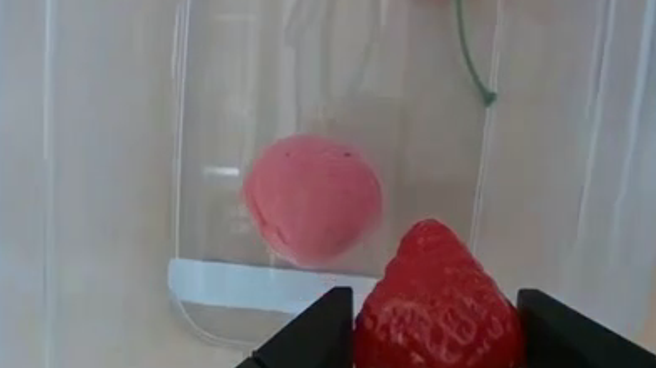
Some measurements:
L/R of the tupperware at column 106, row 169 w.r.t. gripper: Left.
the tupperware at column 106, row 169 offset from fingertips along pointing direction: 4.0 cm.
